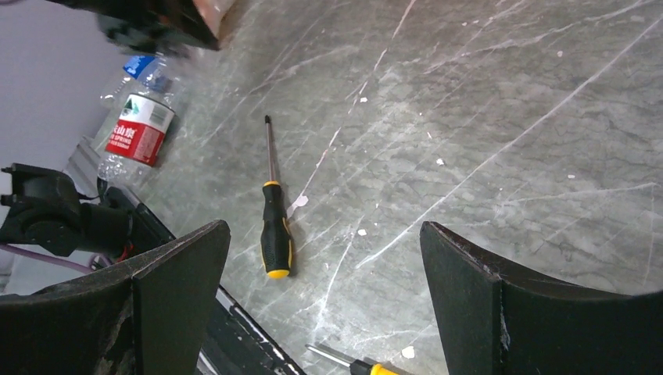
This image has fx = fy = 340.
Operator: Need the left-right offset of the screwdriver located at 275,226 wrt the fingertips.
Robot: 2.2 inches to the left, approximately.
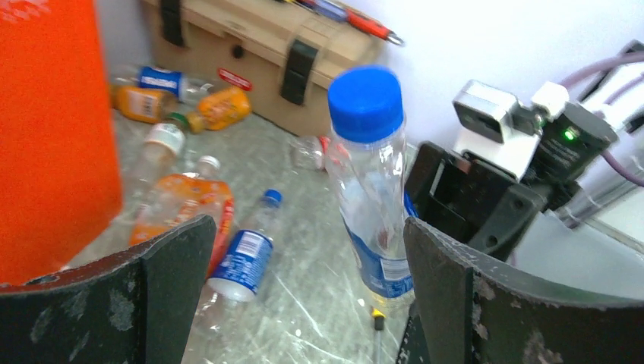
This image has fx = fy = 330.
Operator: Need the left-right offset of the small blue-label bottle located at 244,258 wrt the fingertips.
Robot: 3.7 inches to the left, approximately.
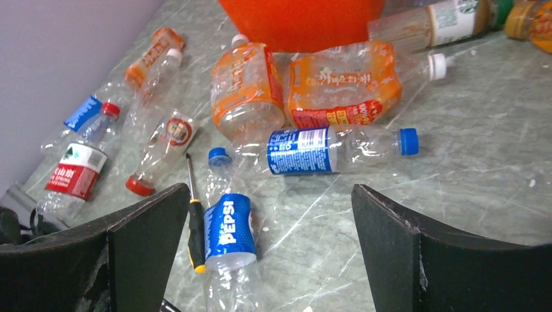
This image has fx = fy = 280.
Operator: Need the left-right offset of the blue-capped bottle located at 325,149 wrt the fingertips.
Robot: 2.2 inches to the right, approximately.
